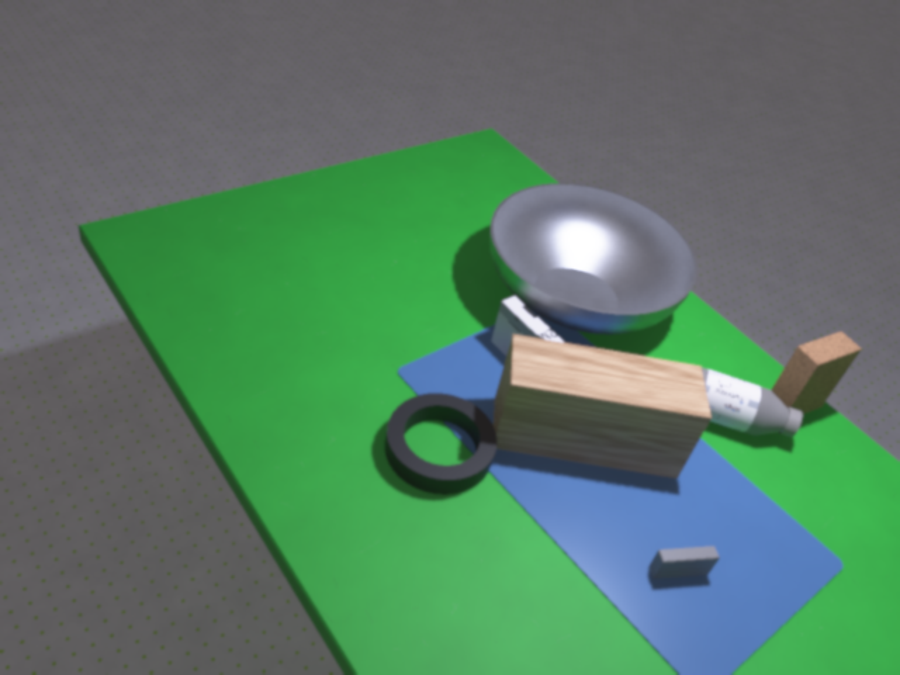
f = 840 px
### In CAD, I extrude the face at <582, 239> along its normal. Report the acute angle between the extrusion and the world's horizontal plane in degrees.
52

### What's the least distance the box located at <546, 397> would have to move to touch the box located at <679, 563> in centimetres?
9.7

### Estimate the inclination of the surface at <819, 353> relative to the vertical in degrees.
89

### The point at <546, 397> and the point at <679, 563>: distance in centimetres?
19.1

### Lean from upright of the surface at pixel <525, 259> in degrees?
57

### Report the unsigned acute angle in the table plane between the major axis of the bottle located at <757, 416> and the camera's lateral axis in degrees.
18

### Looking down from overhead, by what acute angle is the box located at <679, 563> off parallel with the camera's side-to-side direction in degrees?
10

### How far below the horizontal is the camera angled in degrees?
43

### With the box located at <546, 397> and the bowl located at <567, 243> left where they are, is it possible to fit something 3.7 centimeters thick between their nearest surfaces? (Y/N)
Y

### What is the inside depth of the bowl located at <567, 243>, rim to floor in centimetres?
8.1

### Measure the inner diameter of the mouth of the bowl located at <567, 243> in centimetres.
24.2

